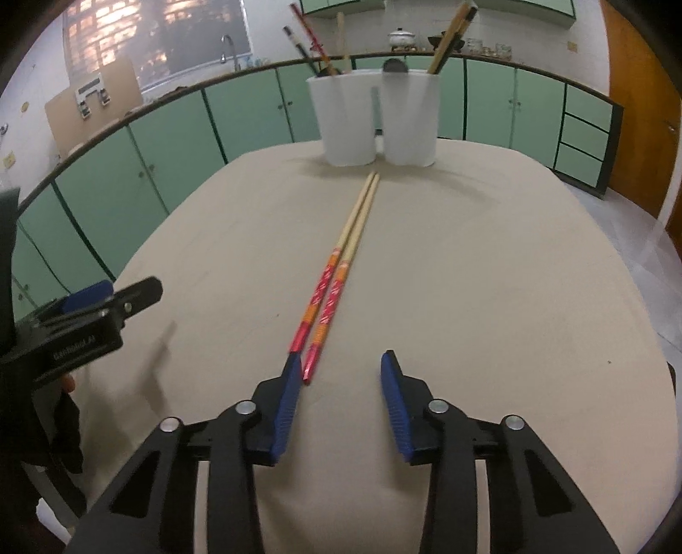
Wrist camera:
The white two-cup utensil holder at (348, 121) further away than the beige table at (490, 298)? yes
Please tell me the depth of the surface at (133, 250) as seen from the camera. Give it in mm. Looks like 997 mm.
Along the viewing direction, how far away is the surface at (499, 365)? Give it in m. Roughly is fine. 0.12 m or so.
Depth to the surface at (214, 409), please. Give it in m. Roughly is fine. Approximately 0.12 m.
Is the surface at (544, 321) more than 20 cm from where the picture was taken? no
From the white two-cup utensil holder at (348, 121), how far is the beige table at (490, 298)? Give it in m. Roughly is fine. They're about 0.24 m apart.
